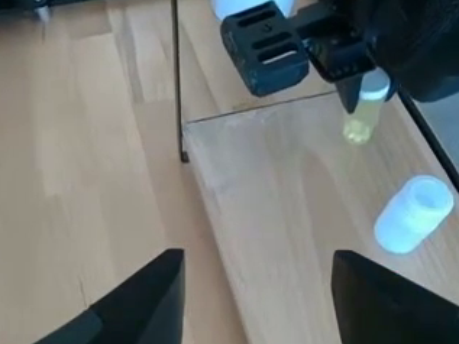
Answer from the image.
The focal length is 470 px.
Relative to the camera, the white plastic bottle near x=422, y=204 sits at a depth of 299 mm.
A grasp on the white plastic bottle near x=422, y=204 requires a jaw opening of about 34 mm.
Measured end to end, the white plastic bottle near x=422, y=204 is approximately 64 mm.
